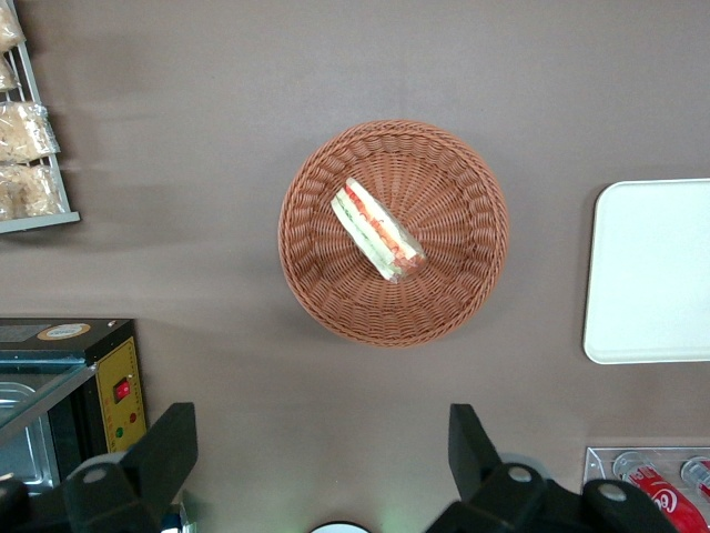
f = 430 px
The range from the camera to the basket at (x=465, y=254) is 23.3in.
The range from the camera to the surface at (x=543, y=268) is 24.0in.
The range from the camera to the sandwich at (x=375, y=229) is 19.8in.
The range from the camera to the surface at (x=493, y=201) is 20.9in.
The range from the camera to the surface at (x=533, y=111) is 22.1in.
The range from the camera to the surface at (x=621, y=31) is 21.2in.
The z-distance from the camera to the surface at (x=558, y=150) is 22.5in.
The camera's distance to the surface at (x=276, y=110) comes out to 22.3in.
